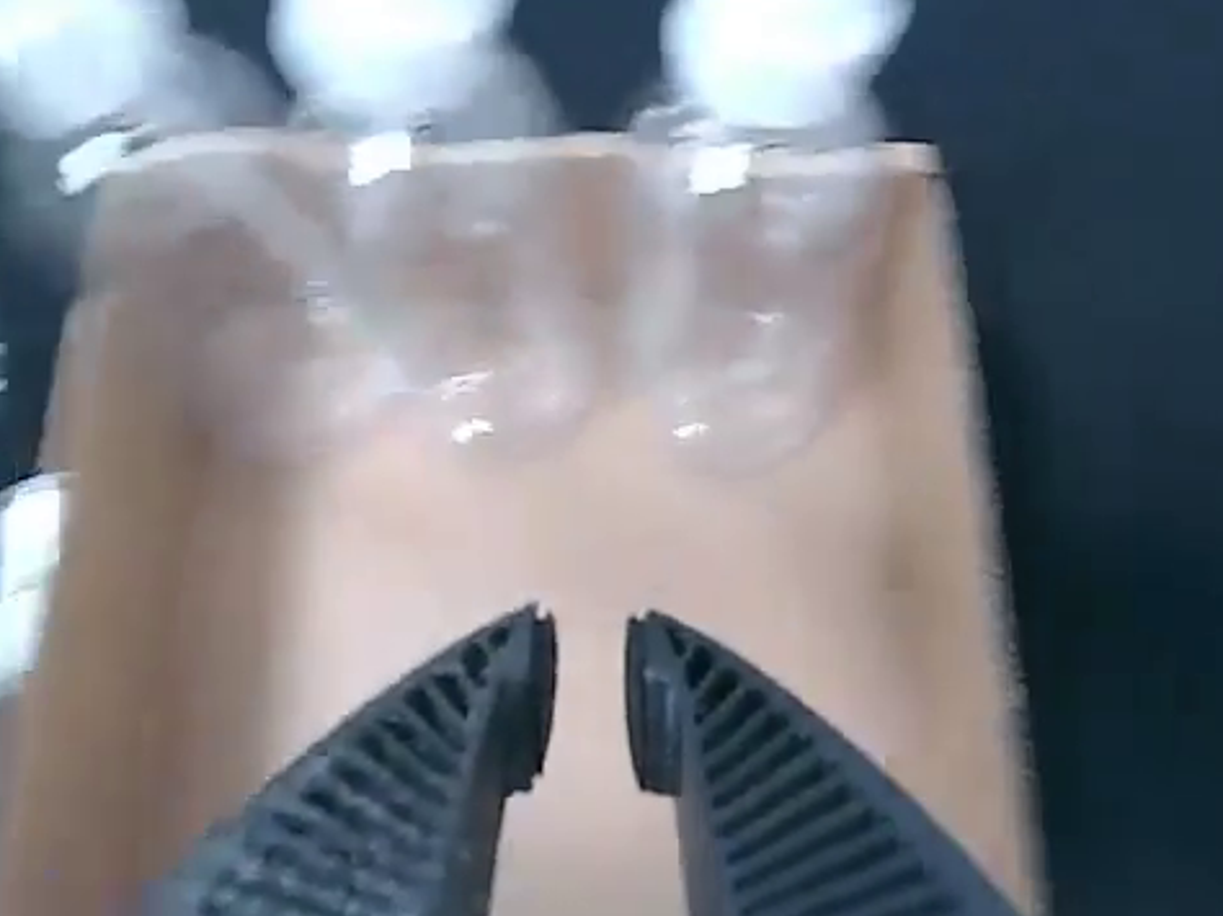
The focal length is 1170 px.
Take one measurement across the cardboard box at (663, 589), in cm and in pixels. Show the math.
True size ≈ 15.5 cm
Opposite edges: (49, 619), (1000, 574)
Size in pixels = sqrt((1000 - 49)^2 + (619 - 574)^2) = 952 px
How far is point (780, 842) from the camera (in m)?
0.09
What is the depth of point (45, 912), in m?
0.18
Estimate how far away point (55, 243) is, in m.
0.26
